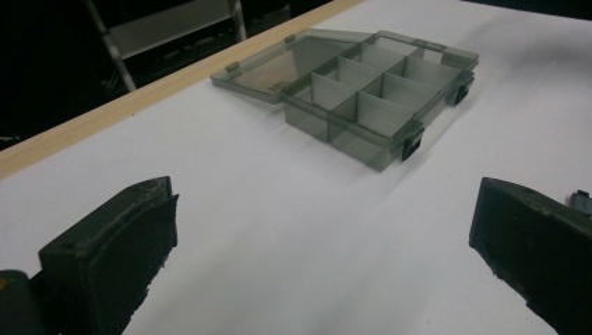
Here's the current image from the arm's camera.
Query: I'd like the distance from the camera to the point at (298, 261). (Unit: centimetres)
Result: 22.8 centimeters
Query: From the camera, how far is the point at (268, 34), in centimetres?
Result: 57.1 centimeters
Query: Report the depth value at the point at (331, 271). (Unit: centimetres)
Result: 22.2 centimeters
